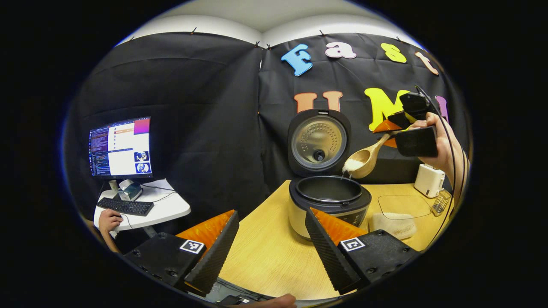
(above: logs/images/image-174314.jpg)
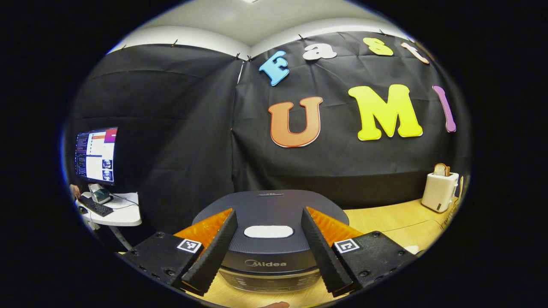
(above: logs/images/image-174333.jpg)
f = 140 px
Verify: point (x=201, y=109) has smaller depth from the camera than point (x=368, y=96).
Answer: no
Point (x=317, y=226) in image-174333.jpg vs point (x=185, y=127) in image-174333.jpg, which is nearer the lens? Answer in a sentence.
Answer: That would be point (x=317, y=226) in image-174333.jpg.
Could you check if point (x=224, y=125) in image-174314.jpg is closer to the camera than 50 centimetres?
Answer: no
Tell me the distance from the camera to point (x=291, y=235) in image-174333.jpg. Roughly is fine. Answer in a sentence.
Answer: It's about 12 centimetres away.
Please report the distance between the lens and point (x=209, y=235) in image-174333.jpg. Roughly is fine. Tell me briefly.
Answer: Approximately 8 centimetres.
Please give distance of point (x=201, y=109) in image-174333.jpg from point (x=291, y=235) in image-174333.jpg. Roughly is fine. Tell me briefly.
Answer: Around 90 centimetres.
